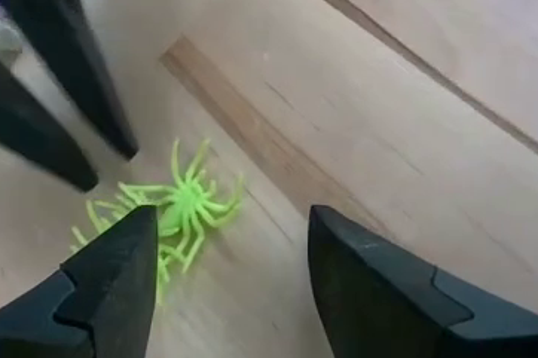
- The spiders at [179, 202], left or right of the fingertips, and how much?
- Left: 0.6 inches.
